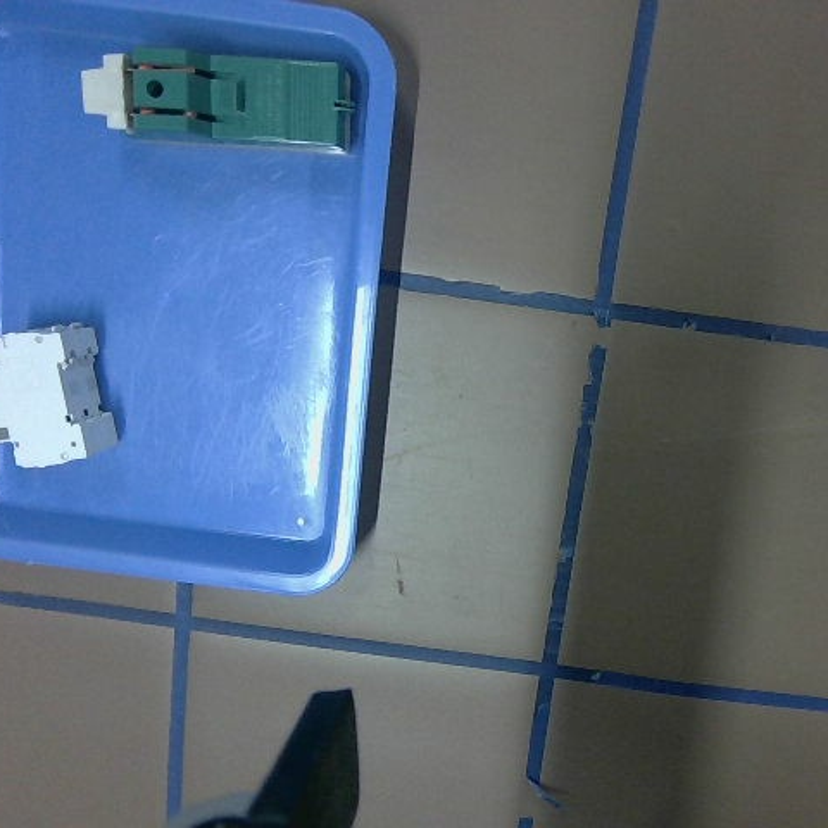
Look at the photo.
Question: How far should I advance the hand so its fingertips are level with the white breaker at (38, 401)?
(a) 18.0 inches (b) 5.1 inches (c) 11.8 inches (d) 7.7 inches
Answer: c

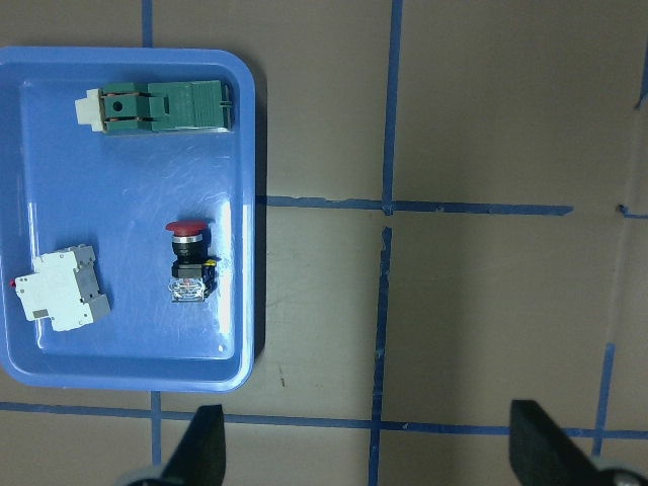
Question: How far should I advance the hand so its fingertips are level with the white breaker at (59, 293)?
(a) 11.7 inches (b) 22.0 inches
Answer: a

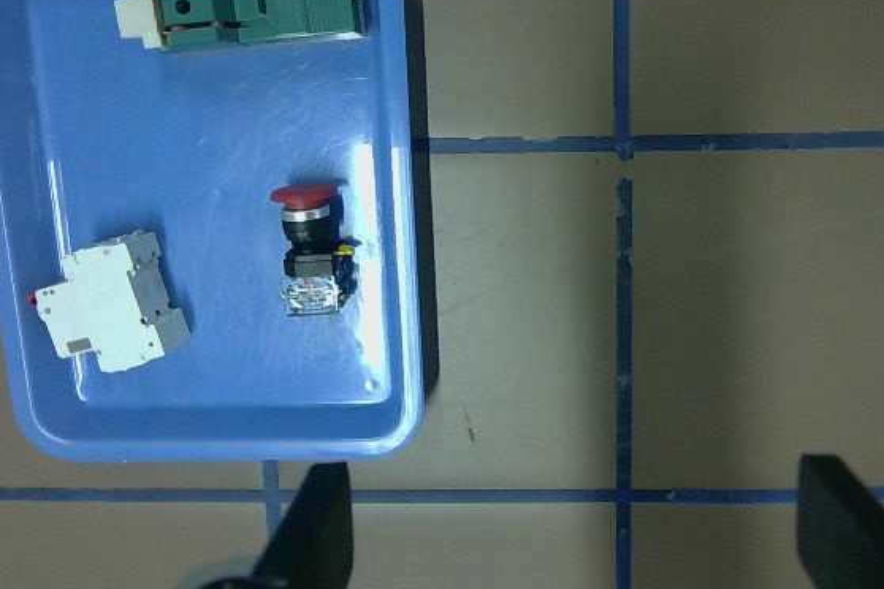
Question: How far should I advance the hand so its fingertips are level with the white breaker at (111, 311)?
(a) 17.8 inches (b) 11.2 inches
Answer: b

